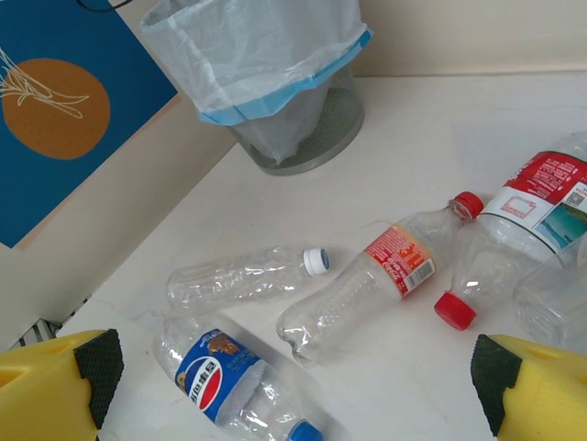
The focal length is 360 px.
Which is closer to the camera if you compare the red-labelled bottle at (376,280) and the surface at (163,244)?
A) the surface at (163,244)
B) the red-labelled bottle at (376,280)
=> B) the red-labelled bottle at (376,280)
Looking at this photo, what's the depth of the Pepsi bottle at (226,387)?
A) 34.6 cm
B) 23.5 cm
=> A) 34.6 cm
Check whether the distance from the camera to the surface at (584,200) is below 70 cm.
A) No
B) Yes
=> B) Yes
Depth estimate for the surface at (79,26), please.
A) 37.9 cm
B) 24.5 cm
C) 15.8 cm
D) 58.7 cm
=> D) 58.7 cm
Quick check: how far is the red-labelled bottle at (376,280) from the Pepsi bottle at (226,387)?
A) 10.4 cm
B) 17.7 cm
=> B) 17.7 cm
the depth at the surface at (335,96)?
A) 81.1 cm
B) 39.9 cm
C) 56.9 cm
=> C) 56.9 cm
